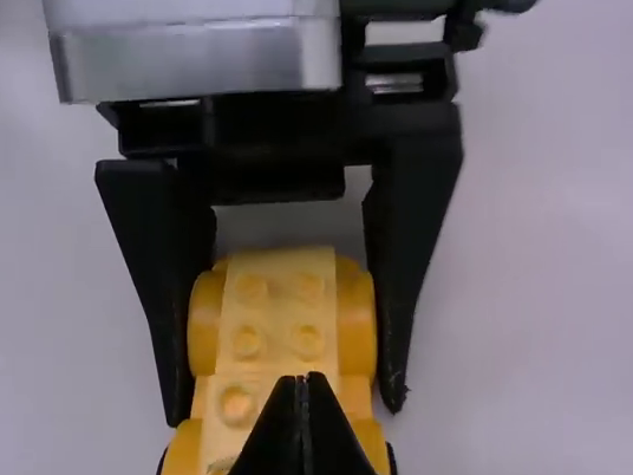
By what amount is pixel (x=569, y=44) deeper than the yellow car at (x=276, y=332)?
roughly 14.7 centimetres

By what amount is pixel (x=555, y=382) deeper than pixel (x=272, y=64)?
roughly 8.7 centimetres

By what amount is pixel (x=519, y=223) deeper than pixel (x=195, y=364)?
roughly 6.5 centimetres

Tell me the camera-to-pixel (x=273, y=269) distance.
roughly 13.8 centimetres

